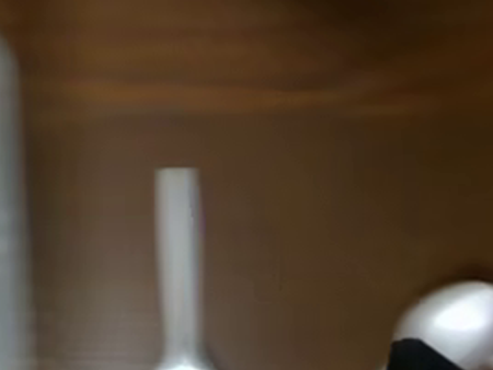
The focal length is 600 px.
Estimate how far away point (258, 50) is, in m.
0.343
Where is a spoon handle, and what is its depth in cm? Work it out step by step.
Pixel: (177, 190)
Edge pixels: (177, 168), (180, 354)
Span in pixels = √((180 - 177)² + (354 - 168)²) = 186 px
Real span ≈ 10.5 cm
Depth = focal length × real span / span in pixels = 600 × 10.5 / 186 = 33.9 cm
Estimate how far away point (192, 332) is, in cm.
33.8
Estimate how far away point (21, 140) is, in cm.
34.3
